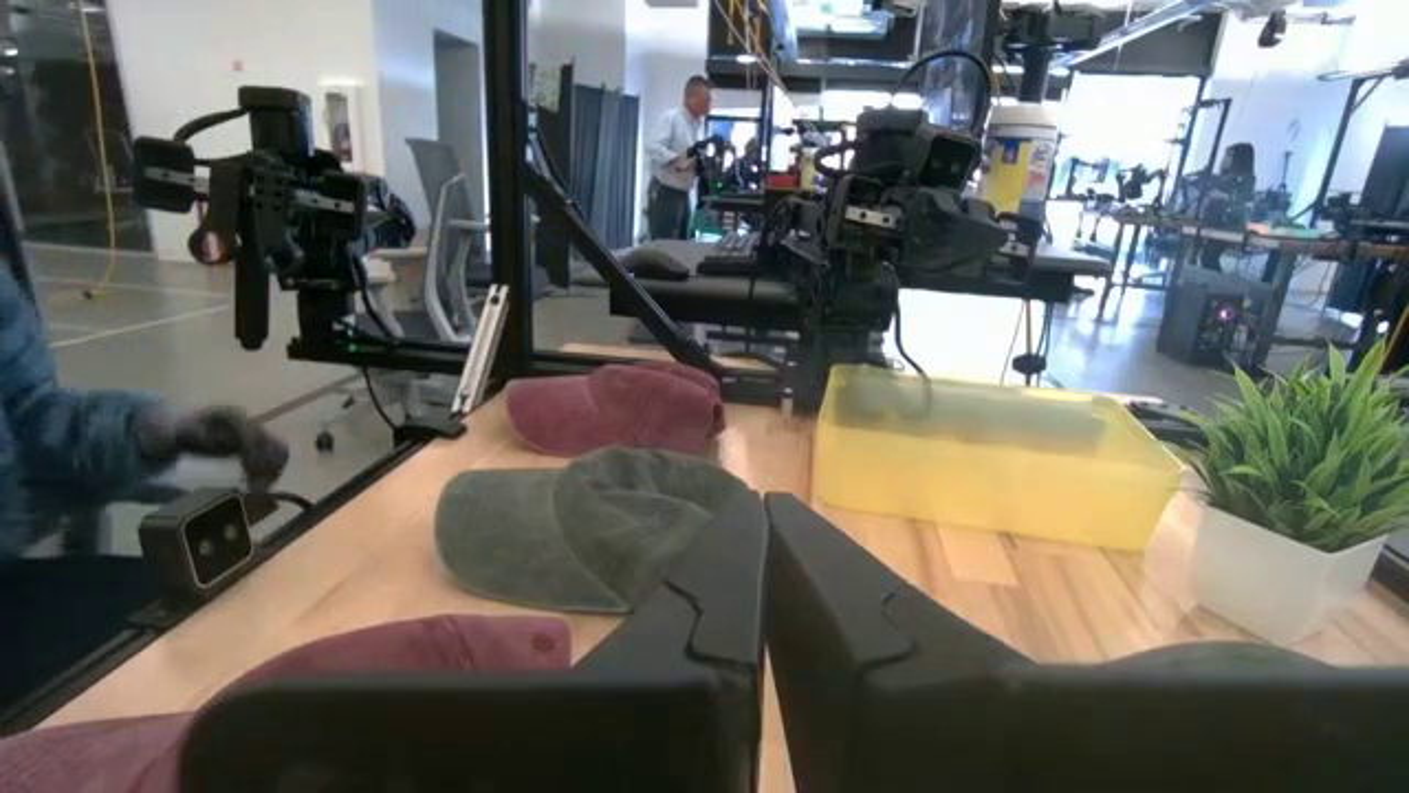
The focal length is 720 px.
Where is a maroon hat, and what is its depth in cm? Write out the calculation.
Position in the image: (648, 406)
Endpoints: (509, 410), (721, 406)
Apparent size = √((721 - 509)² + (410 - 406)²) = 212 px
True size ≈ 18.9 cm
Distance from the camera = focal length × true size / apparent size = 720 × 18.9 / 212 = 64.2 cm
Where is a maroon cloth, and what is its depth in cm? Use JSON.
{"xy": [115, 756], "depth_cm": 25.1}
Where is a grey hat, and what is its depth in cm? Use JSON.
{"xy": [560, 540], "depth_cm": 41.8}
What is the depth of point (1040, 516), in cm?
50.8
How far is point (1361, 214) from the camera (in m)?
3.64
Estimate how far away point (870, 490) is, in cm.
53.7
